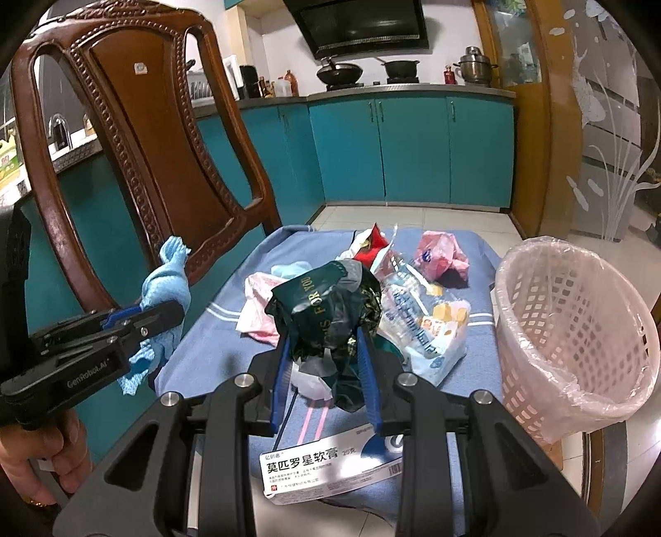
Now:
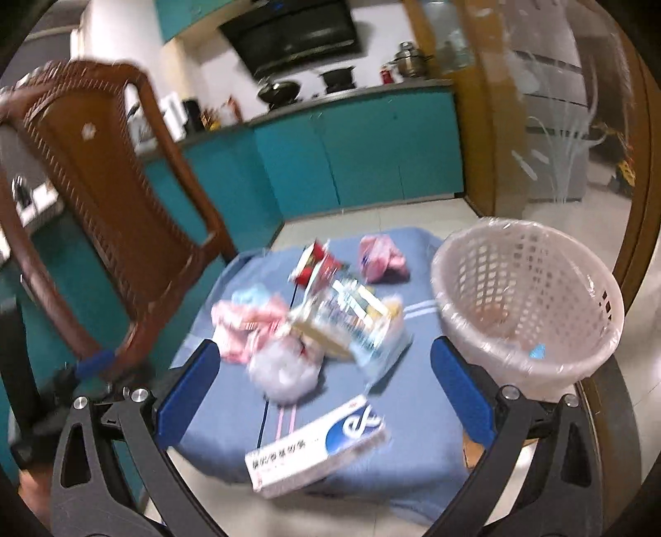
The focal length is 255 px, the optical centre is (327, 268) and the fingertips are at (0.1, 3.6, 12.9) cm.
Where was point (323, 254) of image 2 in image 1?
[384, 241]
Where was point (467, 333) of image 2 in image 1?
[531, 356]
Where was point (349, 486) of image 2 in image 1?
[369, 502]
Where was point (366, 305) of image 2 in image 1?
[433, 305]
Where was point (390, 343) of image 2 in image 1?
[451, 352]
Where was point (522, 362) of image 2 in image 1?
[576, 396]
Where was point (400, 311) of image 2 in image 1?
[466, 319]
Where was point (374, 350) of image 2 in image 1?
[437, 357]
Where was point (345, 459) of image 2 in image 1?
[378, 476]
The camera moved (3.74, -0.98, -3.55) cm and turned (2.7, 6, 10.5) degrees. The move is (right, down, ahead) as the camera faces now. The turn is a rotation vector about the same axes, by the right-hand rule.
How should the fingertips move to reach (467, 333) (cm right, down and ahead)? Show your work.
Match in image 1: (531, 356)
Lens distortion: too large to triangulate
Depth by eye: about 20.5 cm
Right of the camera: about 12.9 cm
Down from the camera: about 6.0 cm
From the fingertips = (right, down, depth) - fingertips = (12.9, 6.0, 20.5) - (0.1, 3.6, 12.9) = (12.8, 2.4, 7.6) cm
Between the fingers? no
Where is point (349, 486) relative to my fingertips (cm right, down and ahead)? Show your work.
Match in image 1: (369, 502)
Lens distortion: too large to triangulate
Depth by eye: about 17.0 cm
Right of the camera: about 2.0 cm
Down from the camera: about 20.2 cm
From the fingertips = (right, down, depth) - fingertips = (2.0, 20.2, 17.0) - (0.1, 3.6, 12.9) = (1.9, 16.6, 4.1) cm
Between the fingers? no
